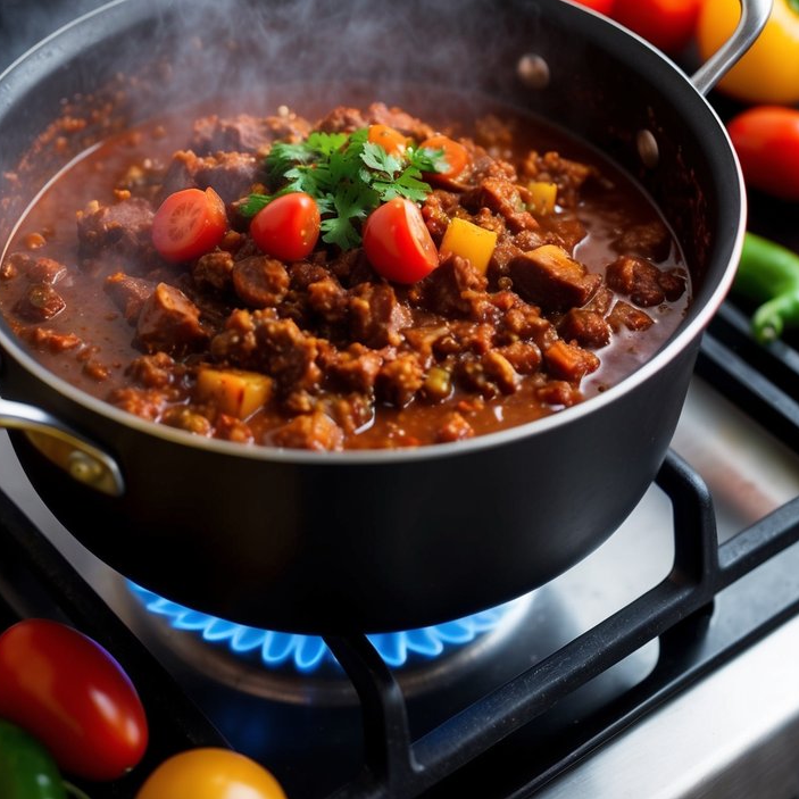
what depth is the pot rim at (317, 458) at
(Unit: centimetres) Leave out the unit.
62
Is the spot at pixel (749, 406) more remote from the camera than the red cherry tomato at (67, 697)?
Yes
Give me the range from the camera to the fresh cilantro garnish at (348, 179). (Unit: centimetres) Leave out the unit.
75
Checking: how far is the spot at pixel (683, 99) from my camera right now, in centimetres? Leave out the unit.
77
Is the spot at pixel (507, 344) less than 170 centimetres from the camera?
Yes
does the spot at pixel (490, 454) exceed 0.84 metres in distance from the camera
No
